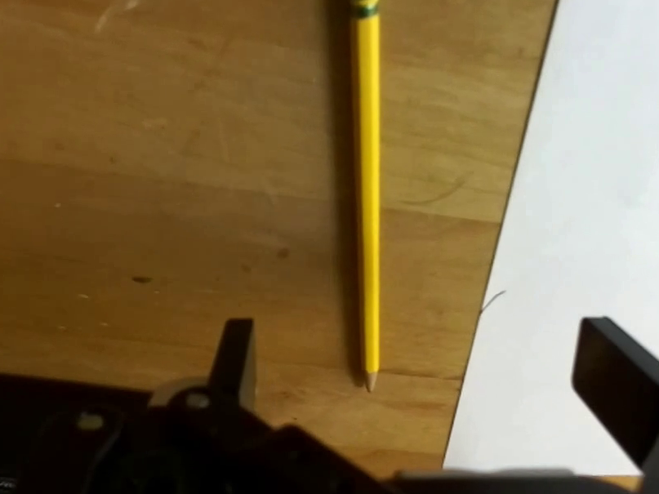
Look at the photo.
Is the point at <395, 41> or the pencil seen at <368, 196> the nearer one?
the point at <395, 41>
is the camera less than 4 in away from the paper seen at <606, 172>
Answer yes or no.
no
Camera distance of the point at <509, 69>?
6.5 in
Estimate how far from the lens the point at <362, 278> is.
8.3 in
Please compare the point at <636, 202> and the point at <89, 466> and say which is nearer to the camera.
the point at <89, 466>
